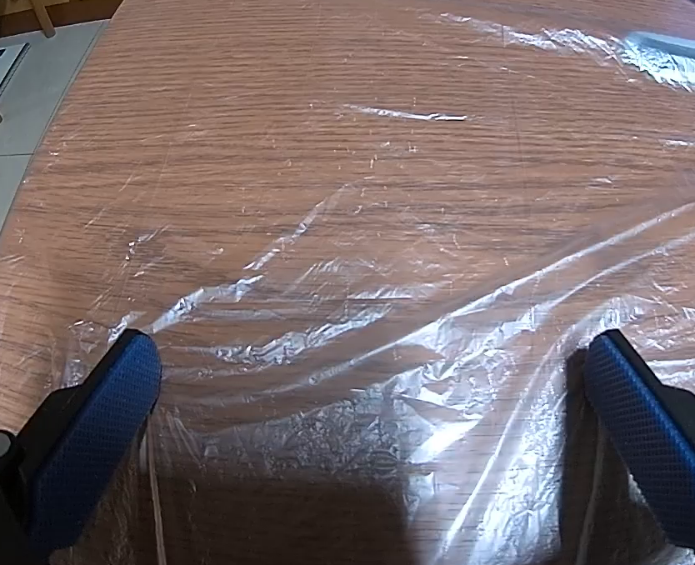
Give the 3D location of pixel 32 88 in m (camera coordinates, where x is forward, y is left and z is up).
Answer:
(1.280, 0.986, 0.551)

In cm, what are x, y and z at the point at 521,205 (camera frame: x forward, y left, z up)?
(13.7, -4.9, 2.1)

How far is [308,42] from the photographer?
0.17 metres

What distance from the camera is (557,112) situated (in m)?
0.15

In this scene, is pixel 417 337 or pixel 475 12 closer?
pixel 417 337

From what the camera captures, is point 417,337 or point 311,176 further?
point 311,176

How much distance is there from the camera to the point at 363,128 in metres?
0.15

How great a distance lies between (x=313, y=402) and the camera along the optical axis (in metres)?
0.12

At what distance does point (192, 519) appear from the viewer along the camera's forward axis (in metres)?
0.10

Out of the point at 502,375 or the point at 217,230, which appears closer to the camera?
the point at 502,375

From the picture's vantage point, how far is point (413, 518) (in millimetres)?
104

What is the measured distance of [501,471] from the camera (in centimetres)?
10.7

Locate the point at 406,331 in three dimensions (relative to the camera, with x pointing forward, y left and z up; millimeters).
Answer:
(123, -14, -12)

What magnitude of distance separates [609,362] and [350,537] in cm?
6.7

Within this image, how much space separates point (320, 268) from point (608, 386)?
7.5cm

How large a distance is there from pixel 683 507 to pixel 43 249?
168mm

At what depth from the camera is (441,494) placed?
10.6 centimetres

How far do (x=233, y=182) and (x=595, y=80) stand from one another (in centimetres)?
13.2

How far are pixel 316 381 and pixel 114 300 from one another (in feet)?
0.19

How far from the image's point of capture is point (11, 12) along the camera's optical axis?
1365mm

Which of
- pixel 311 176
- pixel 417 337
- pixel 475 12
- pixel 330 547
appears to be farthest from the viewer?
pixel 475 12

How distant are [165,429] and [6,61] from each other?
1836mm

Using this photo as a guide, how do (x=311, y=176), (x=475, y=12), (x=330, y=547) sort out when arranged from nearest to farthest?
(x=330, y=547) < (x=311, y=176) < (x=475, y=12)
